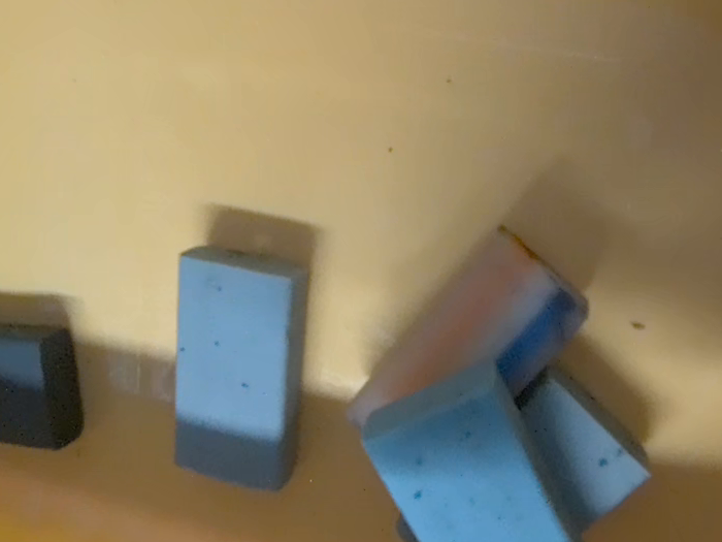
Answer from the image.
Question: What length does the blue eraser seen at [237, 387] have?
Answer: 45 mm

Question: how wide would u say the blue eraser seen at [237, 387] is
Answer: 25 mm

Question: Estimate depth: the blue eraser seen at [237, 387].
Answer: 139 mm

